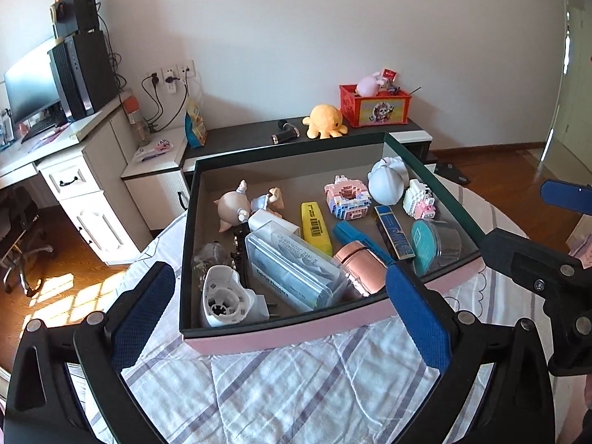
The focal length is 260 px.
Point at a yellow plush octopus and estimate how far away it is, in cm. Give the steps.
Position in the image: (324, 121)
Endpoints: (308, 127), (342, 116)
Size in the image = sqrt((342 - 308)^2 + (127 - 116)^2) = 36 px
Real size: about 15.9 cm
Distance = focal length * real size / size in the image = 260 * 15.9 / 36 = 114.8 cm
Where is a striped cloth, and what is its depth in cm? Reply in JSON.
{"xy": [346, 392], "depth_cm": 15.0}
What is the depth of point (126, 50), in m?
0.98
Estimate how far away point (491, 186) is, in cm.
132.6
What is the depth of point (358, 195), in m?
0.29
